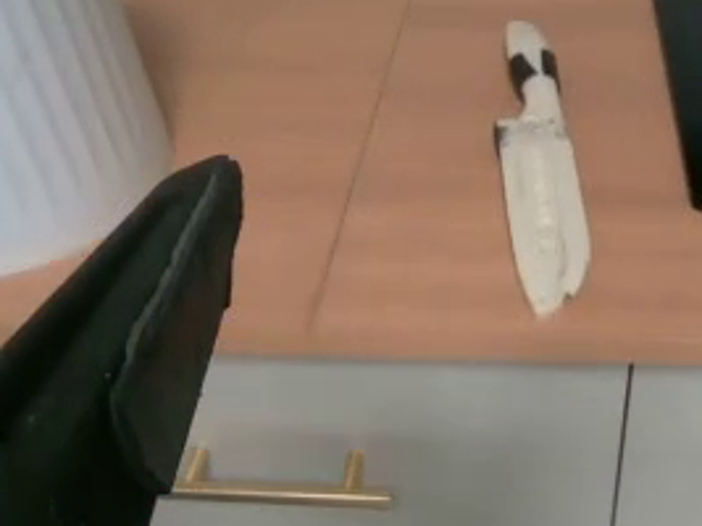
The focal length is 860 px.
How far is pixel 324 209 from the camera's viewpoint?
481 millimetres

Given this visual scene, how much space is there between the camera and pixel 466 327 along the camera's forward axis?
1.392 ft

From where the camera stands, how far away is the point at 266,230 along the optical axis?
476 mm

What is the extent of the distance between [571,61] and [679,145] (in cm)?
11.2

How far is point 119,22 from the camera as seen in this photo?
0.48 metres

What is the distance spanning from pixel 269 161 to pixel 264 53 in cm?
12.8

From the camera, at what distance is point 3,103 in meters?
0.44

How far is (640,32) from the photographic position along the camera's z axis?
1.910ft

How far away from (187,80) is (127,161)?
11.5 centimetres

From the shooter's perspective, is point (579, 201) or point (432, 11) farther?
point (432, 11)

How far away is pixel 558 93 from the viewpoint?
1.713 feet

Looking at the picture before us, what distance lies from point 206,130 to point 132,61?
6.9cm

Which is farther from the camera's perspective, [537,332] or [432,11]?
[432,11]

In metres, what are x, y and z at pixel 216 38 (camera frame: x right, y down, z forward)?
(-0.094, -0.163, 0.634)

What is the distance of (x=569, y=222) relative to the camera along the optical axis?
438mm

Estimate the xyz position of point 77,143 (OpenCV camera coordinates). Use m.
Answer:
(-0.138, -0.063, 0.471)

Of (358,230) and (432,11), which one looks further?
(432,11)

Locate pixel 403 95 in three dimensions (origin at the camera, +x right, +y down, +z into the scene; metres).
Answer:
(0.035, -0.109, 0.554)

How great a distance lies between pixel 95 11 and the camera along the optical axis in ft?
1.50

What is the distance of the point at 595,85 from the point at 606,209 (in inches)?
4.85

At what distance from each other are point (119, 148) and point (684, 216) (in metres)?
0.31
